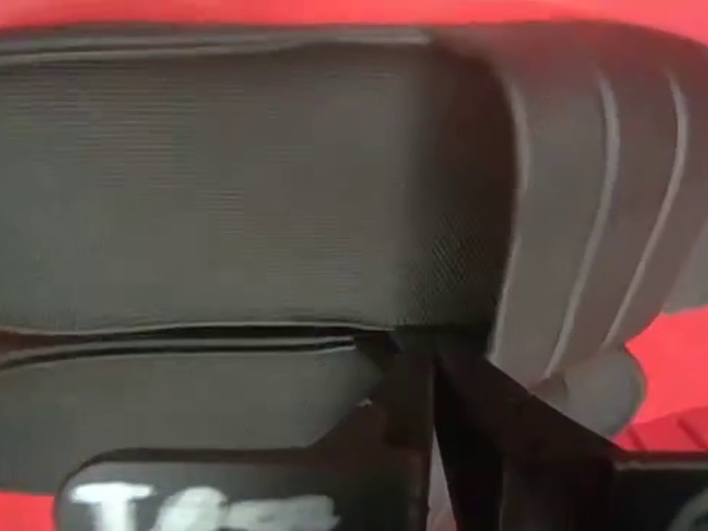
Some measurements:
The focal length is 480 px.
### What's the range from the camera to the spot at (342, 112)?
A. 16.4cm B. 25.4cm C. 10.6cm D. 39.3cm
C. 10.6cm

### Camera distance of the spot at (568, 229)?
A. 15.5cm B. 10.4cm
B. 10.4cm

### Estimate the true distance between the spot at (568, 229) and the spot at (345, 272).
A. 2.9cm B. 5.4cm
B. 5.4cm

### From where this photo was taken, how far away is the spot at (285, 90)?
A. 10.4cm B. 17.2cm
A. 10.4cm

